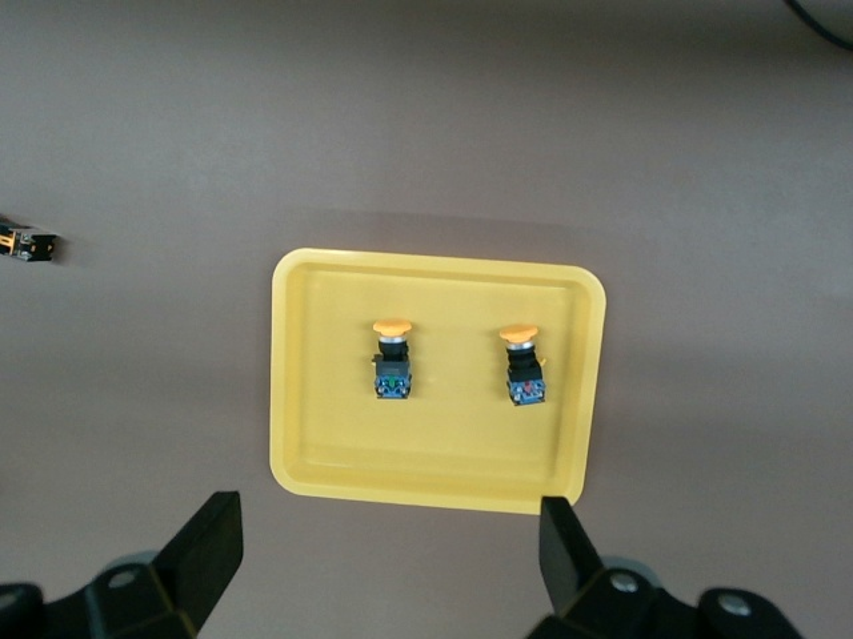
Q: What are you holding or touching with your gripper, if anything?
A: My gripper is open and doesn't appear to be holding anything.
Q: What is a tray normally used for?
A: Holding or carrying items
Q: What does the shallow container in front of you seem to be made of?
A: Yellow plastic
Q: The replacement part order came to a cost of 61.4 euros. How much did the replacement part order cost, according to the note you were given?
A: The replacement part order cost 61.4 euros.
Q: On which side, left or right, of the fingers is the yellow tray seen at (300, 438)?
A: left
